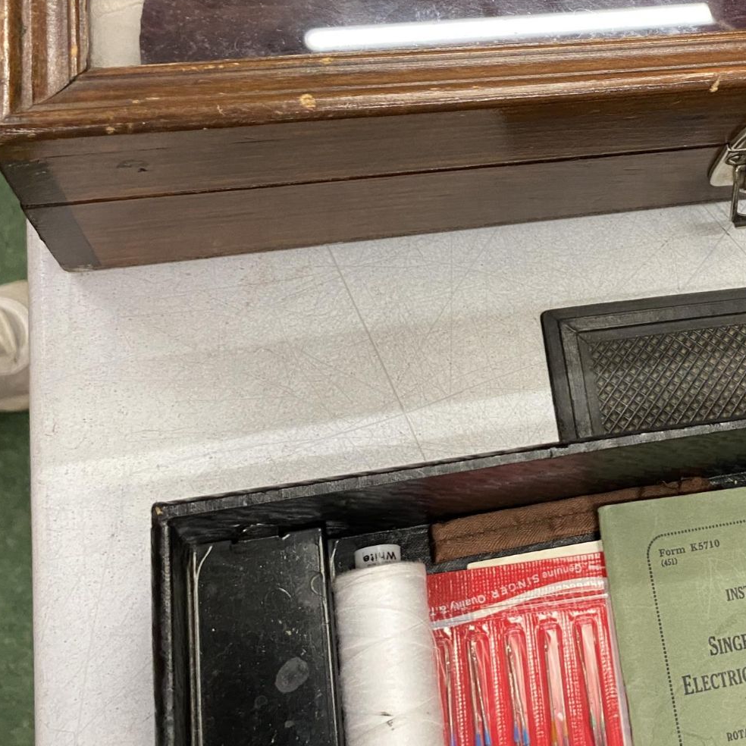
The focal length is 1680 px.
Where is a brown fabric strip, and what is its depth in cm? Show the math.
Location: (539, 521)
Endpoints: (431, 546), (708, 483)
Size in the image = sqrt((708 - 431)**2 + (546 - 483)**2) = 284 px
Physical size ~ 7.0 cm
Depth = focal length * physical size / size in the image = 1680 * 7.0 / 284 = 41.4 cm
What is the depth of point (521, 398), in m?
0.439
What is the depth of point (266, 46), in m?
0.378
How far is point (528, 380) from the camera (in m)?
0.442
